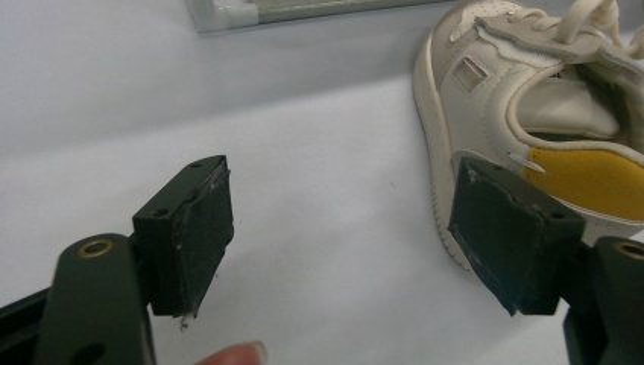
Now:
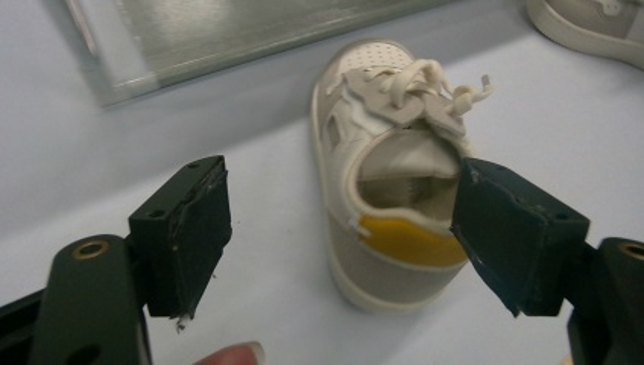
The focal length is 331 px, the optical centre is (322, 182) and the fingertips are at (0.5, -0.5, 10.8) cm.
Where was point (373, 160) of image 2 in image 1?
[526, 100]
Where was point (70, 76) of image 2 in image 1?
out of view
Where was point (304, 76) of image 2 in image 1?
[405, 35]
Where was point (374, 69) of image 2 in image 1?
[518, 12]
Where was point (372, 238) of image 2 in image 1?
[544, 175]
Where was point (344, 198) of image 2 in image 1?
[501, 132]
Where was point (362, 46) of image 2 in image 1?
[485, 1]
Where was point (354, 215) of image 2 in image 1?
[519, 149]
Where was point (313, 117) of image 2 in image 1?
[425, 70]
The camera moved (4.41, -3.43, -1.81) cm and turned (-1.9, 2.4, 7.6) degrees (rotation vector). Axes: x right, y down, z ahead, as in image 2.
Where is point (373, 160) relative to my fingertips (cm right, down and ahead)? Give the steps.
In image 1: (526, 100)
Lens distortion: small
Without the rotation = (526, 100) rotated by (1.9, -2.4, -7.6) degrees = (496, 65)
Disparity in x = 496 - 373 = 123 px
Pixels from centre = 496 - 322 = 174 px
Depth = (focal length × move right - pixels from centre × move ahead) / disparity = (331 × 4.41 - 174 × (-1.81)) / 123 = (1459.71 - (-314.94)) / 123 = 1774.65 / 123 = 14.4 cm
Right of the camera = (x - centre x) × depth / focal length = (373 - 322) × 14.4 / 331 = 2.2 cm
Down from the camera = (y - centre y) × depth / focal length = (160 - 182) × 14.4 / 331 = -1.0 cm
Offset = (right, down, depth) - fingertips = (2.2, -1.0, 14.4) - (0.5, -0.5, 10.8) = (1.7, -0.5, 3.6) cm
Would closing now pinch that exact spot? no
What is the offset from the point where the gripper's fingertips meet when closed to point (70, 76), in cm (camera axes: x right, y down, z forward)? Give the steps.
In image 1: out of view, so can't triangulate
Estimated depth ≈ 20.5 cm
Right of the camera ≈ -15.8 cm
Down from the camera ≈ -6.6 cm
Offset = (right, down, depth) - fingertips = (-15.8, -6.6, 20.5) - (0.5, -0.5, 10.8) = (-16.3, -6.1, 9.7) cm
Would closing now pinch that exact spot? no
